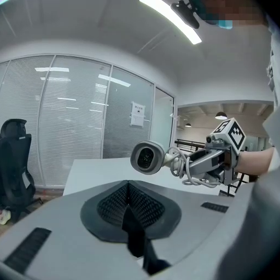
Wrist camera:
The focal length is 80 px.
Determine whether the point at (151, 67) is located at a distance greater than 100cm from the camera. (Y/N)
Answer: Y.
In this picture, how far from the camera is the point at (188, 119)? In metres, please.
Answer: About 3.424m.
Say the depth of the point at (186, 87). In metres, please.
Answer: About 2.290m.
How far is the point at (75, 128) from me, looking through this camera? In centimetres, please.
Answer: About 104.5cm.
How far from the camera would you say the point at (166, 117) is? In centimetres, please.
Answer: About 232.9cm.
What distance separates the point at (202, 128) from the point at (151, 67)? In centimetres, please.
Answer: About 289.8cm.
